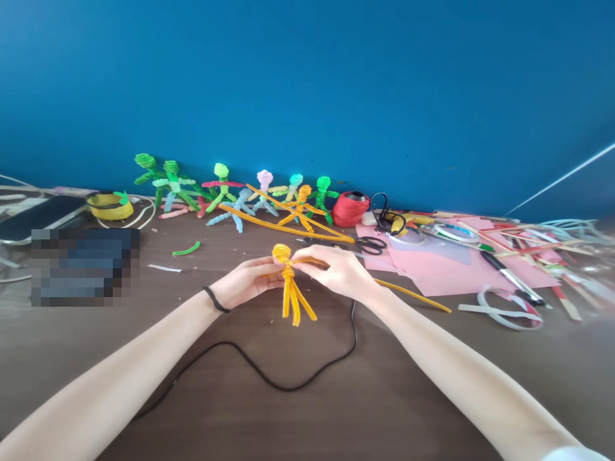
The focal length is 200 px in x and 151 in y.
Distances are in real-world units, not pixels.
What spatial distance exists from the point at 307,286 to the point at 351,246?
148mm

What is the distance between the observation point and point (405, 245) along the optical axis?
458mm

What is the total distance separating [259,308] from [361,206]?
310 mm

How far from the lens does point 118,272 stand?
295 mm

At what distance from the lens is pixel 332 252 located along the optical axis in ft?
0.822

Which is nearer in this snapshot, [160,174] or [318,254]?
[318,254]

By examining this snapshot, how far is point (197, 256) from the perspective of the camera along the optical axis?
33.4cm

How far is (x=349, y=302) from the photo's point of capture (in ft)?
1.049

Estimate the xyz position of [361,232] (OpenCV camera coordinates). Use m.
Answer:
(0.120, 0.005, 0.473)

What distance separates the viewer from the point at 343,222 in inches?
18.26

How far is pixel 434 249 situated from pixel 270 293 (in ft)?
1.223

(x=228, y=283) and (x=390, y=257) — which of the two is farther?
(x=390, y=257)

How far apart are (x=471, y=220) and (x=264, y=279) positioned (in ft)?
1.816

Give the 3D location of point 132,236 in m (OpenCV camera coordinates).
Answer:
(-0.294, 0.013, 0.316)

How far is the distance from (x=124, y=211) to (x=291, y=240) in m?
0.323

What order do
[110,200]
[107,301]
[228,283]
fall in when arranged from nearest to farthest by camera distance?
[228,283], [107,301], [110,200]

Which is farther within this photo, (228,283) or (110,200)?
(110,200)

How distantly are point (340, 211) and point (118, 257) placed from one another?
0.419 metres

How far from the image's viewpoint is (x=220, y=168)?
0.370m

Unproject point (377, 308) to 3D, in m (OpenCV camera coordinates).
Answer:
(0.083, 0.124, 0.253)

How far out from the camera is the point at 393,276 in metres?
0.386

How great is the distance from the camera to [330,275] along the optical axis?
254 millimetres

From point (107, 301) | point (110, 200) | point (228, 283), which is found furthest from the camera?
point (110, 200)
